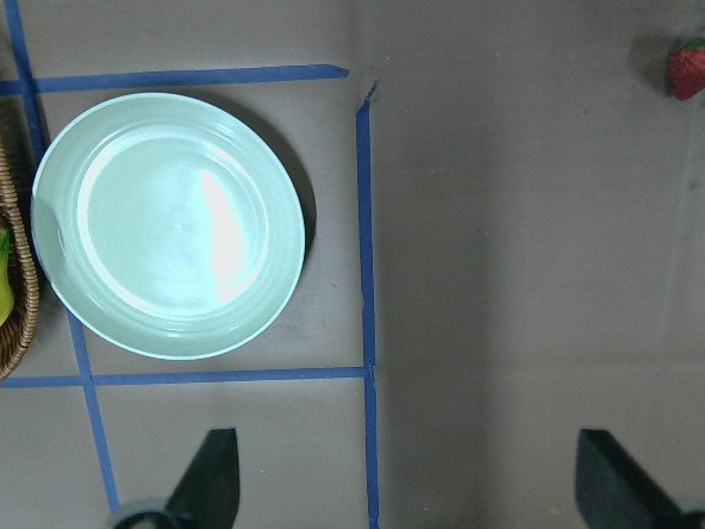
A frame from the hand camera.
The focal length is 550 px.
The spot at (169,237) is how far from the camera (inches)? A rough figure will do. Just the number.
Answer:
16
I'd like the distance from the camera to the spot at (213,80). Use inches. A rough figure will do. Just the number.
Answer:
15
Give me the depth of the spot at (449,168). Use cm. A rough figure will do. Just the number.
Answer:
41
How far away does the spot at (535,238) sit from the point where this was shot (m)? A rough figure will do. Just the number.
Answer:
0.42
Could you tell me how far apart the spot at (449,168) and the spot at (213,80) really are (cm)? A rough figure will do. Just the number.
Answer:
18
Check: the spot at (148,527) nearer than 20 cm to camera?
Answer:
Yes
